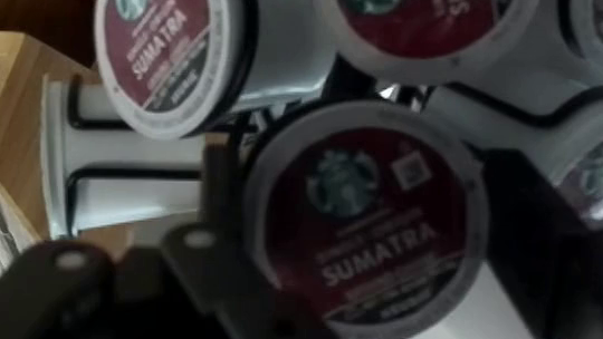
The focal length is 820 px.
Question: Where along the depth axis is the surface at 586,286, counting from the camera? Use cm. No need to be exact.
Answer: 12

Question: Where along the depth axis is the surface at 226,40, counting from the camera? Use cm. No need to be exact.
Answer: 17

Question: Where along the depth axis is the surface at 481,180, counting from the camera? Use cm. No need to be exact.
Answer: 16

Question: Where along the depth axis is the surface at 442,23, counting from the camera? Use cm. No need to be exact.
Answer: 18

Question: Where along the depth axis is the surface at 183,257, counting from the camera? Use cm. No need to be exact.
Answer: 12

